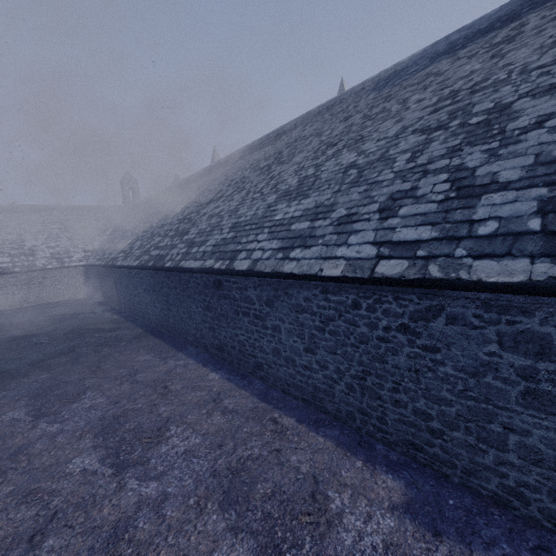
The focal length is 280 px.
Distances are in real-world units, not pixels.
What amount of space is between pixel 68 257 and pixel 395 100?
28.1 m

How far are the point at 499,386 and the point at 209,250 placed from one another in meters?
7.52

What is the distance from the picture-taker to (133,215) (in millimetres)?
27203

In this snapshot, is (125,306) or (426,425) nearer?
(426,425)

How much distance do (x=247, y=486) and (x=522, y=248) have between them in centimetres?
472

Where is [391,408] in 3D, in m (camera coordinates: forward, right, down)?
(4.39, 1.79, 2.07)

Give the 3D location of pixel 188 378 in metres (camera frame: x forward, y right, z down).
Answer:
(7.60, -2.46, 2.74)

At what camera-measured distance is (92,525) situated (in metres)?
3.69

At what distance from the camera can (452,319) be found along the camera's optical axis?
354 centimetres

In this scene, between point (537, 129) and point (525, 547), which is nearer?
point (525, 547)

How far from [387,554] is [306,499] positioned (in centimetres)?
109

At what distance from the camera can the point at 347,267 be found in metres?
4.50

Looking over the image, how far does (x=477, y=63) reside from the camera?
20.2 feet

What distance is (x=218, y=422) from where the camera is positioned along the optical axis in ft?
18.3

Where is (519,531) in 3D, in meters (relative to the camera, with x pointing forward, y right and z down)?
(3.17, 2.75, 2.89)

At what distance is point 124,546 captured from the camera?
3.38m

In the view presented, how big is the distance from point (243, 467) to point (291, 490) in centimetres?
87

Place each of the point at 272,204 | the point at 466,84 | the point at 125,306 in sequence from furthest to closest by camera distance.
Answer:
the point at 125,306 > the point at 272,204 > the point at 466,84

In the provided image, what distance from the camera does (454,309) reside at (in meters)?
3.51

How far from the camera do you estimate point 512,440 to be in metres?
3.27

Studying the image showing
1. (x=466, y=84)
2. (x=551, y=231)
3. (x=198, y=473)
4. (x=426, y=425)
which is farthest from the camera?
(x=466, y=84)

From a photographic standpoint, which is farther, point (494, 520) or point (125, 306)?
point (125, 306)

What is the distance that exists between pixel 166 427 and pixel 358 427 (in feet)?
12.2
